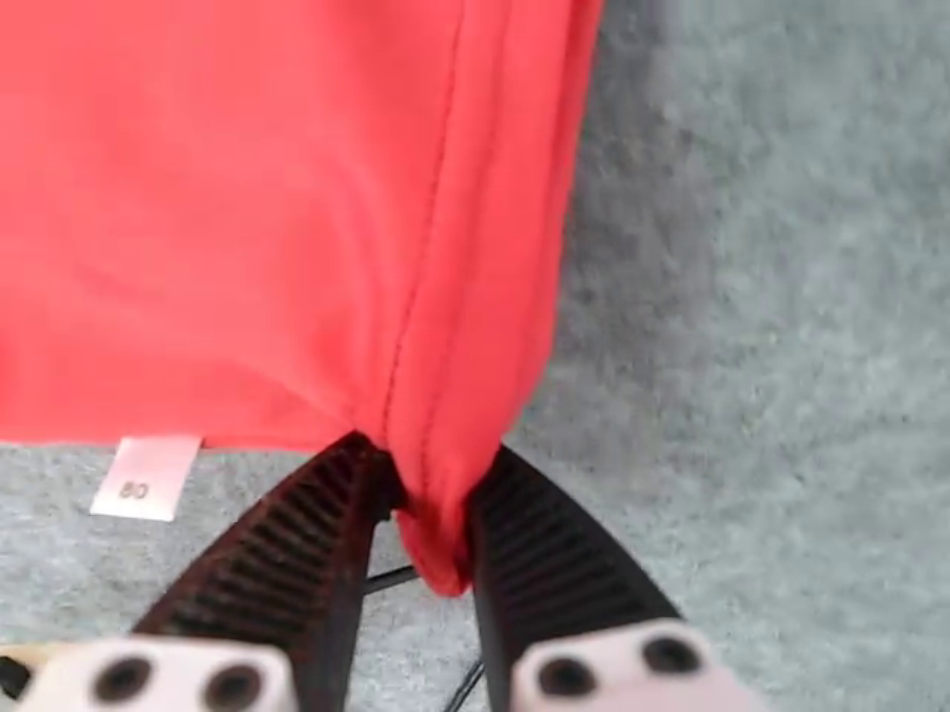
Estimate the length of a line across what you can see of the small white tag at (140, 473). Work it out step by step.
True size ~ 1.8 cm
Edge pixels: (114, 463), (182, 489)
Size in pixels = sqrt((182 - 114)**2 + (489 - 463)**2) = 73 px
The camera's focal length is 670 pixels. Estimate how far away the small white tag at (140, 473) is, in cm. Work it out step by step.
Depth = focal length * true size / size in pixels = 670 * 1.8 / 73 = 16.5 cm
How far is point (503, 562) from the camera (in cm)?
9.7
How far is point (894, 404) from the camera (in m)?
0.17
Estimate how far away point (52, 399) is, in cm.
16.0
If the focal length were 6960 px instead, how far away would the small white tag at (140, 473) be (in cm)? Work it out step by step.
Depth = focal length * true size / size in pixels = 6960 * 1.8 / 73 = 171.6 cm
